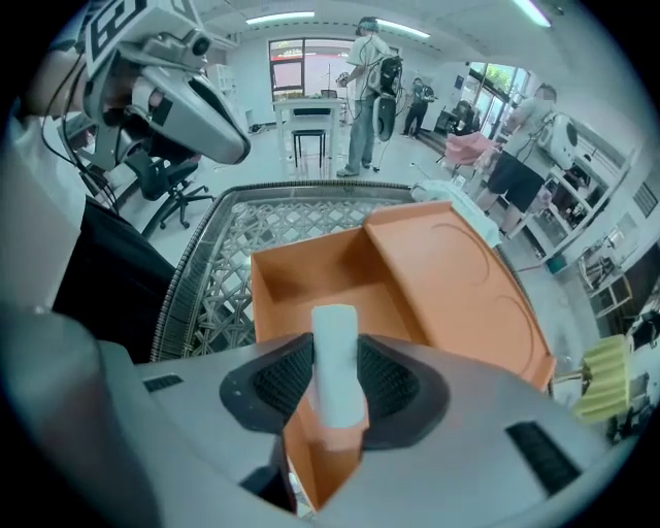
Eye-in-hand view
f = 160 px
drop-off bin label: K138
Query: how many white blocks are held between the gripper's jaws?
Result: just one
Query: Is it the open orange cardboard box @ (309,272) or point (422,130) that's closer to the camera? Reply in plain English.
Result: For the open orange cardboard box @ (309,272) versus point (422,130), closer to the camera is the open orange cardboard box @ (309,272).
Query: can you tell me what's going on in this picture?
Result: a gripper is holding a pale oblong object over an open orange box, with people and furniture in the room behind it.
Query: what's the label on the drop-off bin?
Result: the drop-off bin's label is K138.
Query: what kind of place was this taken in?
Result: an indoor lab or workroom
